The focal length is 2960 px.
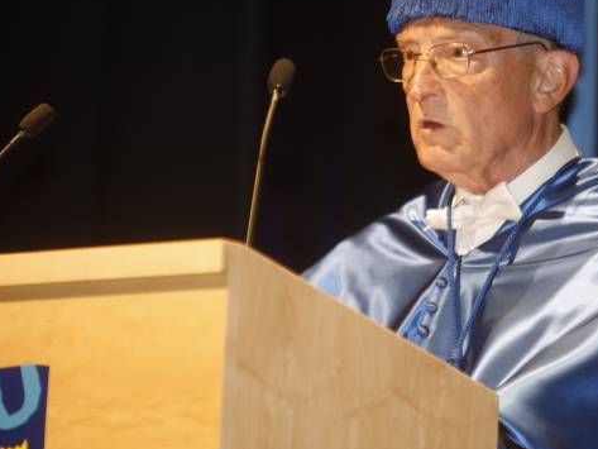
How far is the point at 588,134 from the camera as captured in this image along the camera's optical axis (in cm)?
839

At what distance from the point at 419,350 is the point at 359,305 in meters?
2.81

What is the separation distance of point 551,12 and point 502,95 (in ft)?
0.83

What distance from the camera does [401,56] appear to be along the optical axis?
7.37m

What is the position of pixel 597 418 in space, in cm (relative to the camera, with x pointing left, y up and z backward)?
(-60, -39, -592)

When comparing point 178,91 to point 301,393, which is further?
point 178,91

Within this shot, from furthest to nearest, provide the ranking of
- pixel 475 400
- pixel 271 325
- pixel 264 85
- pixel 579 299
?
1. pixel 264 85
2. pixel 579 299
3. pixel 475 400
4. pixel 271 325

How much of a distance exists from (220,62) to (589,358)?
351 centimetres

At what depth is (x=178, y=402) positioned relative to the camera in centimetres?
383

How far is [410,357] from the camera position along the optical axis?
15.0ft

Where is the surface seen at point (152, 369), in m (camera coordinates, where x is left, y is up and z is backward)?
(0.19, -0.19, -3.92)

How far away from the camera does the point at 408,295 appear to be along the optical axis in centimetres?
727

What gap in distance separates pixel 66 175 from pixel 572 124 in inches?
68.5

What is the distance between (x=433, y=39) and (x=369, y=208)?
6.54 ft

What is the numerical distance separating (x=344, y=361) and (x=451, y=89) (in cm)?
291

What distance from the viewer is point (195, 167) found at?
935 cm

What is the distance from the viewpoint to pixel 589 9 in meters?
8.43

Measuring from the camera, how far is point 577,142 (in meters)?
8.40

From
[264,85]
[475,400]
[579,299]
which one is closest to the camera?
[475,400]

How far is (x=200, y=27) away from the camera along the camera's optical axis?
942cm

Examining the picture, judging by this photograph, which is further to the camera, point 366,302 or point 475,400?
point 366,302

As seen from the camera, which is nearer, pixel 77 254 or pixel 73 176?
pixel 77 254

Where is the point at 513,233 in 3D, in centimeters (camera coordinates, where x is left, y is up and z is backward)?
(-51, -2, -697)
